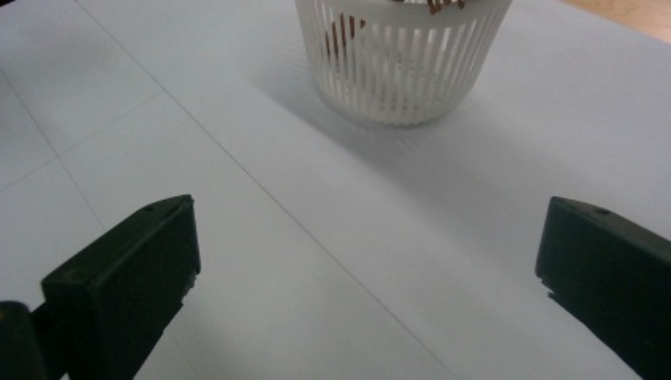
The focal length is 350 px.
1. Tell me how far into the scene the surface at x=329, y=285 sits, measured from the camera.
~19.2 cm.
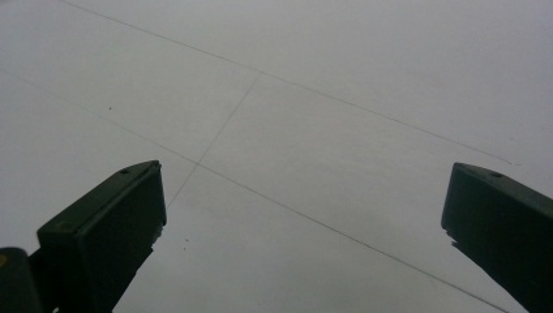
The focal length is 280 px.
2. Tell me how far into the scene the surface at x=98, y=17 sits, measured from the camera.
~27.4 cm.
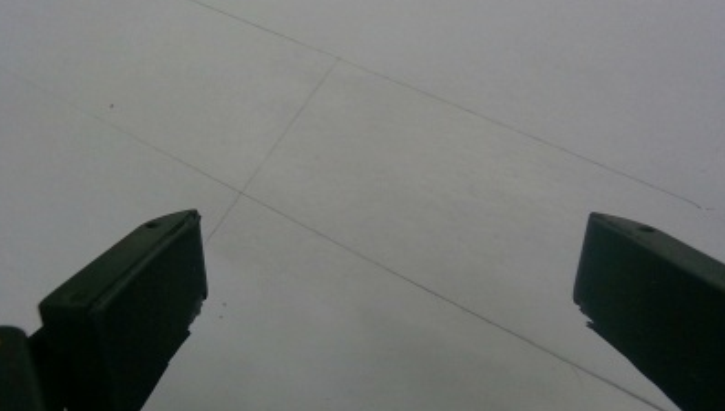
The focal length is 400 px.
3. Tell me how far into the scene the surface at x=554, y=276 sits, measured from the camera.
~17.2 cm.
